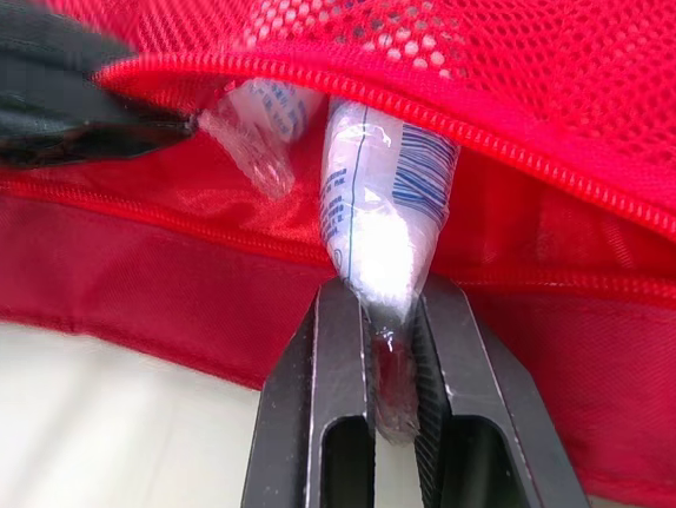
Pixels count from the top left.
<question>Find the distance between the point at x=327, y=193 and the camera. (Unit: cm)</question>
<answer>8.6 cm.</answer>
<question>Looking from the camera, how much further away is the point at x=40, y=403 than the point at x=628, y=13 (cm)?</question>
<answer>2.7 cm.</answer>
<question>How far off is the white packet at x=375, y=200 from whoever took this picture (cm)?</question>
<answer>8.0 cm.</answer>
<question>Estimate how far the white packet at x=375, y=200 lies from the point at x=40, y=403 in the physical scene. (Unit: cm)</question>
<answer>11.1 cm.</answer>
